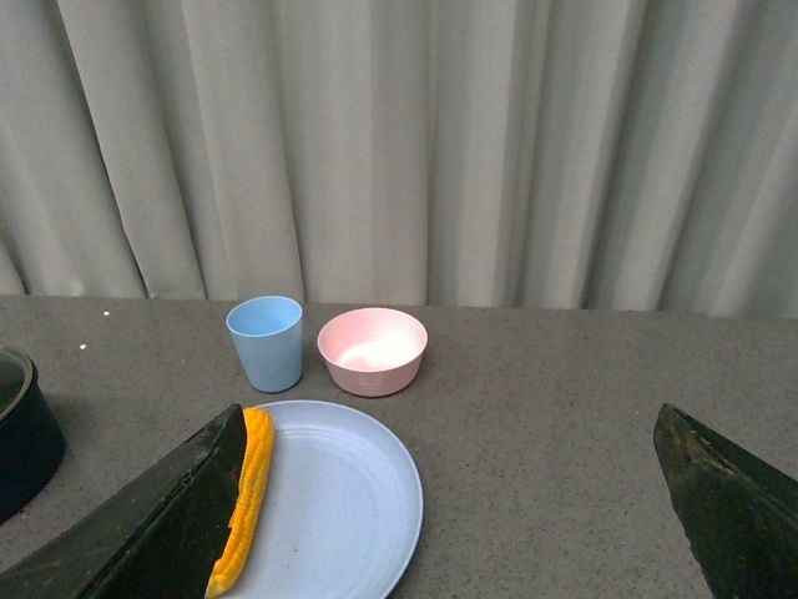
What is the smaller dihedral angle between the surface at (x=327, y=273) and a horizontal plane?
~87 degrees
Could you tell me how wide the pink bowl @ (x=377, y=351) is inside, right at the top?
~4.4 inches
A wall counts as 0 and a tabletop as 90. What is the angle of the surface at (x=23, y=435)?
~6 degrees
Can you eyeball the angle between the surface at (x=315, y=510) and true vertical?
~89 degrees
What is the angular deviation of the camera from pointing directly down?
~60 degrees
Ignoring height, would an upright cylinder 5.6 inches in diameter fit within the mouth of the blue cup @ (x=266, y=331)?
No
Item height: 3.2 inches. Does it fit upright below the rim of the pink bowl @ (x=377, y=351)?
No
